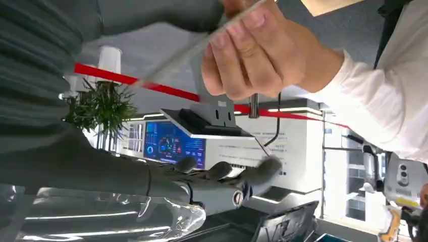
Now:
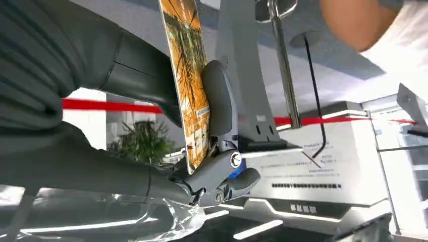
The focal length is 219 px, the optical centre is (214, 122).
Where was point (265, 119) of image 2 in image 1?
[226, 105]
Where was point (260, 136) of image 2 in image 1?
[217, 120]
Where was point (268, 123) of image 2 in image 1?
[227, 109]
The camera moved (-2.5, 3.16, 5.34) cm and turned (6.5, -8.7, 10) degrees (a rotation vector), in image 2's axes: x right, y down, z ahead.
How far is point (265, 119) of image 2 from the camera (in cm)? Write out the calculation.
Match in image 1: (226, 105)
Lens distortion: small
With the camera's turn undone = (226, 105) rotated by (-6.5, 8.7, -10) degrees = (259, 125)
Disparity in x = 259 − 265 = -6 px, too small to triangulate
Depth by eye ≈ 111.9 cm
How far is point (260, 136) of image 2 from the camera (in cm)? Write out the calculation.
Match in image 1: (217, 120)
Lens distortion: small
With the camera's turn undone = (217, 120) rotated by (-6.5, 8.7, -10) degrees = (252, 142)
Disparity in x = 252 − 260 = -8 px, too small to triangulate
Depth by eye ≈ 104.1 cm
